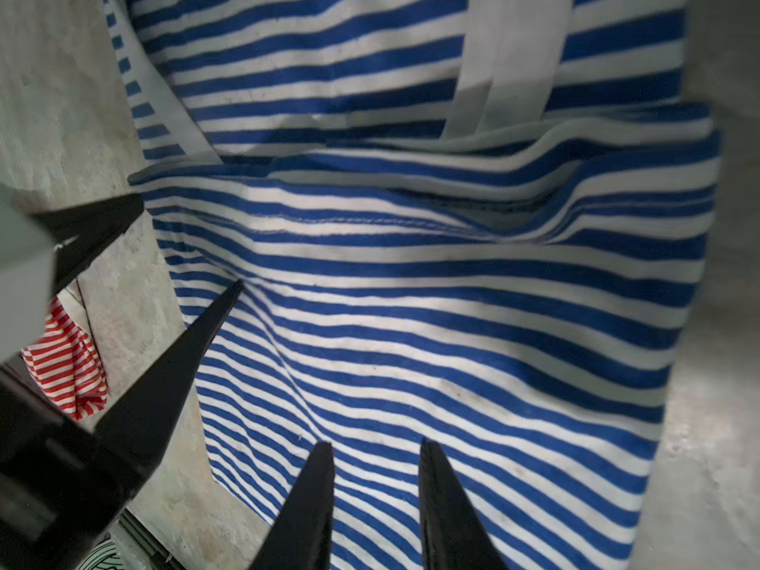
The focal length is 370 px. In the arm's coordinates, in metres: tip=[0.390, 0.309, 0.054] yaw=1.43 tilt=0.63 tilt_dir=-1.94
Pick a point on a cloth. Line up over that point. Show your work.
Cloth: pixel (62, 359)
Going straight down, the gripper lands at: (435, 379)
Gap right in the picture ≈ -0.375 m
Gap up in the picture ≈ -0.129 m (as if seen from straight overhead; perspective puts the point's pixel above the landing spot)
Picture right, in the arm's axes = (cos(yaw), sin(yaw)) = (cos(1.43), sin(1.43)) = (0.140, 0.990)
Picture up, in the arm's axes = (-sin(yaw), cos(yaw)) = (-0.990, 0.140)
Move = gap right * picture right + gap up * picture up = -0.375 * (0.140, 0.990) + (-0.129) * (-0.990, 0.140) = (0.075, -0.389) m
New position = tip + move = (0.390, 0.309) + (0.075, -0.389) = (0.465, -0.080) m
Distance to move = sqrt(0.075^2 + (-0.389)^2) = 0.396 m
Lined up before the move (within 0.02 m)? 0.396 >= 0.02, so no
